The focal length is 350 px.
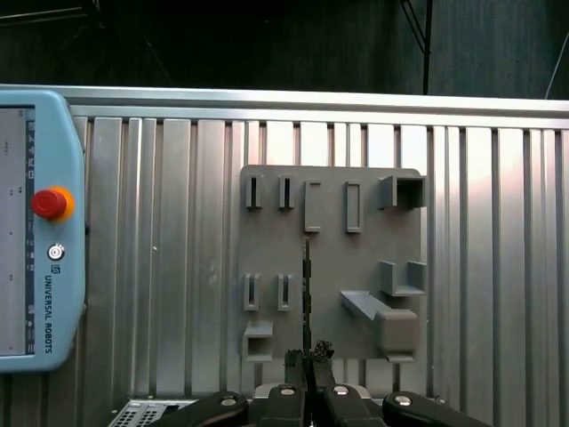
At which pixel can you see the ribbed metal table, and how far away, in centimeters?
[499, 267], 41.1 centimeters

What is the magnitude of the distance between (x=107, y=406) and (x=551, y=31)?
5.782 ft

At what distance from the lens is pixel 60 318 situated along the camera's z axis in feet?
1.18

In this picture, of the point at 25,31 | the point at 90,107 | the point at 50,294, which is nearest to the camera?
the point at 50,294

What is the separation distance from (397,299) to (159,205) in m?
0.29

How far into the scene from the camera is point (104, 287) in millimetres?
395

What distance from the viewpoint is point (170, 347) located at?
396 millimetres

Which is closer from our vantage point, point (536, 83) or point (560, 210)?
point (560, 210)

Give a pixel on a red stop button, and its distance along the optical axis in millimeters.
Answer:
(49, 203), 344 millimeters

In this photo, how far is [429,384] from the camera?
1.327ft

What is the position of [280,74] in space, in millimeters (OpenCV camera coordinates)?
(-9, -508, 1240)

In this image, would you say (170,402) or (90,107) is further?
(90,107)

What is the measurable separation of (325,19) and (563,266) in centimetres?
116.1

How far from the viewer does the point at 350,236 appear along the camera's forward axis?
1.316ft

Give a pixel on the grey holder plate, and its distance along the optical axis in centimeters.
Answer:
[330,205], 40.2 centimeters

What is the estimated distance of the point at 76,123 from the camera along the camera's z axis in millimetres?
400

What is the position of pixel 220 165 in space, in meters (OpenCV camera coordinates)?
(-0.072, -0.061, 0.407)

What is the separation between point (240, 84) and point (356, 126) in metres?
0.93

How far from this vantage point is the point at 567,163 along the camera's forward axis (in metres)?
0.42

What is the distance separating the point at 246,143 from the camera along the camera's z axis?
1.343ft
